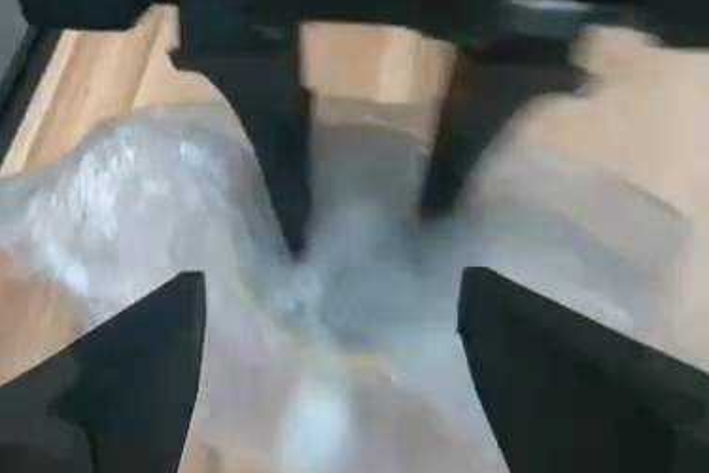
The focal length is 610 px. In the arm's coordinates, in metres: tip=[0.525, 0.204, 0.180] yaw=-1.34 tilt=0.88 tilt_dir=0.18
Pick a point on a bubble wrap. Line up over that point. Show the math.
Bubble wrap: pixel (339, 403)
Spot straight below the gripper: (288, 399)
Offset right in the image ≈ 0.017 m
Offset up in the image ≈ -0.001 m
Image right, in the arm's axes = (cos(yaw), sin(yaw)) = (cos(-1.34), sin(-1.34)) = (0.229, -0.973)
Image up, in the arm's axes = (-sin(yaw), cos(yaw)) = (0.973, 0.229)
Move = offset right · image right + offset up · image up = 0.017 · (0.229, -0.973) + (-0.001) · (0.973, 0.229) = (0.003, -0.017) m
New position = tip + move = (0.525, 0.204) + (0.003, -0.017) = (0.528, 0.187) m
Length of the move = √(0.003² + (-0.017)²) = 0.017 m
Lined up already (within 0.02 m)? 0.017 < 0.02, so yes
